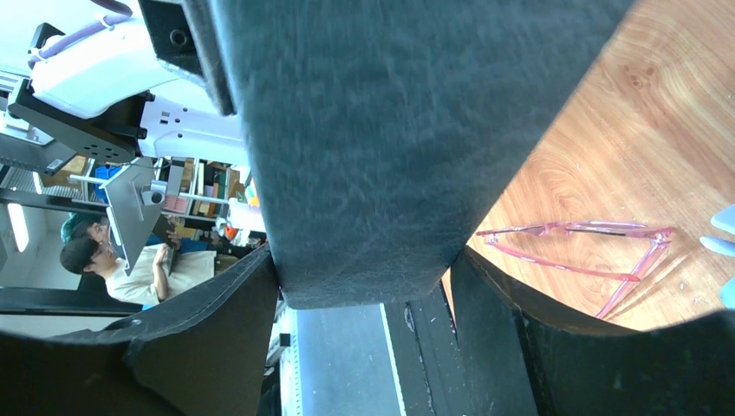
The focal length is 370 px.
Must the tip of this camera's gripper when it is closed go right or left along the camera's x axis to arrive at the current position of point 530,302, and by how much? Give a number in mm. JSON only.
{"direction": "right", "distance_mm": 44}

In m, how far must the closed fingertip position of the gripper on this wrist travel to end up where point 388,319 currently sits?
0.396

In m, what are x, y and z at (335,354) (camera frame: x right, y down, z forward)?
(-0.048, 0.257, 0.640)

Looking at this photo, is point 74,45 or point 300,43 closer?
point 300,43

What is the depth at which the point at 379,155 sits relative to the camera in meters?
0.081

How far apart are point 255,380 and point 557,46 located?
0.364 ft

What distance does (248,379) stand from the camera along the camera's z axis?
4.03 inches

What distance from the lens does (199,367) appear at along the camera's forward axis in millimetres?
73

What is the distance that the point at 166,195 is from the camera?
94.3 cm

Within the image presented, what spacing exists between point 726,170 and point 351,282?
0.256m

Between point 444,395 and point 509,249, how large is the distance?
0.178 meters

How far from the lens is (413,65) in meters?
0.062

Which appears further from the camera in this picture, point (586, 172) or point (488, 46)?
point (586, 172)

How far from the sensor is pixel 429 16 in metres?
0.055

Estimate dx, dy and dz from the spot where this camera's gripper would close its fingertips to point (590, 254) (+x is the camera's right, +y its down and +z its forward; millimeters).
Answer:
(187, 21, 146)

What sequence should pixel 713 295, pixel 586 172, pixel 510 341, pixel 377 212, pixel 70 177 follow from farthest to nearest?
pixel 70 177, pixel 586 172, pixel 713 295, pixel 377 212, pixel 510 341

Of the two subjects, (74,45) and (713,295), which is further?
(74,45)

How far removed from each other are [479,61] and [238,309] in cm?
8.0

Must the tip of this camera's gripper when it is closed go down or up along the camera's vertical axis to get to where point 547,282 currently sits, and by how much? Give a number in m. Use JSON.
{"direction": "down", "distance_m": 0.049}

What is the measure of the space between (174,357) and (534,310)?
2.77 inches

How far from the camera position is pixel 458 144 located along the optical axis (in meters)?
0.079

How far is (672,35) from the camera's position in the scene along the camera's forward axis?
271 millimetres

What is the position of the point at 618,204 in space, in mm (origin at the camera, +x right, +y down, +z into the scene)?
(196, -1, 283)

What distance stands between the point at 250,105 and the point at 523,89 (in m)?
0.050

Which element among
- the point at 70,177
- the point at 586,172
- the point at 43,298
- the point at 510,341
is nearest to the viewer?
the point at 510,341

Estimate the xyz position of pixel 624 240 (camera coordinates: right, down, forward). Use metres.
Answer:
(0.195, 0.026, 0.276)

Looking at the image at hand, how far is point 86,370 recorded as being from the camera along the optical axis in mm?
48
